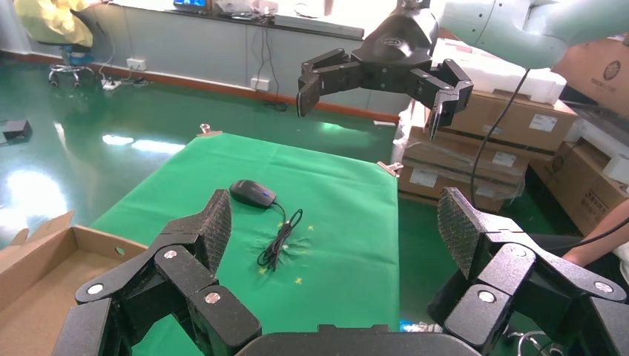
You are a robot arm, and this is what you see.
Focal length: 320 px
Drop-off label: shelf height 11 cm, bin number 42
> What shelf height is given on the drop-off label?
11 cm
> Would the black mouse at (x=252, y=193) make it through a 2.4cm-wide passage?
no
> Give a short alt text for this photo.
Robot grippers around a green-covered table
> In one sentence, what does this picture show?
A robot's gripper camera looks over a table covered in green cloth with a wired computer mouse on it, while another robotic gripper hangs above and cardboard boxes sit around it.
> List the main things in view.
Computer mouse, cable, green cloth, robot grippers, cardboard boxes, clips, chair
